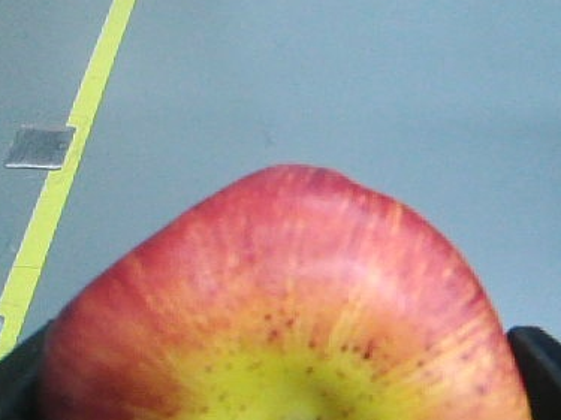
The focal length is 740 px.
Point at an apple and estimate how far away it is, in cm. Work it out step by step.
Location: (281, 390)
Opposite edges: (44, 369), (515, 369)
Size in the image = 515 − 44 = 471 px
Physical size ≈ 6.5 cm
Depth = focal length × physical size / size in the image = 740 × 6.5 / 471 = 10.2 cm
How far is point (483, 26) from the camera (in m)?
1.684
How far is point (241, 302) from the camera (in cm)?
9.8
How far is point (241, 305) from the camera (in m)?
0.098
